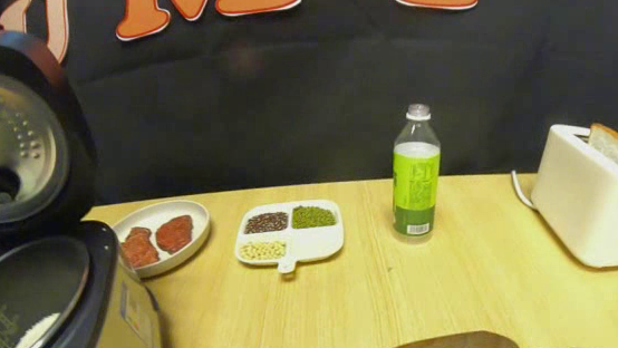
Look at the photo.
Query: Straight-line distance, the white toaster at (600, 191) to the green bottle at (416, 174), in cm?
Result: Straight line: 24.6 cm.
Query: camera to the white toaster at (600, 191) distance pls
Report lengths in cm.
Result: About 34.0 cm from the camera.
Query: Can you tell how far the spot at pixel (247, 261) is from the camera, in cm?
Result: Close to 47.8 cm.
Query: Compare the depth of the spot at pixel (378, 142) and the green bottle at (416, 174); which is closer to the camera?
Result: Going with the green bottle at (416, 174).
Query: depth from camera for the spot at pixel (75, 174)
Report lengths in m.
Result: 0.293 m from the camera.
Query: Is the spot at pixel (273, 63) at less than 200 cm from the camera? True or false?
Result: True
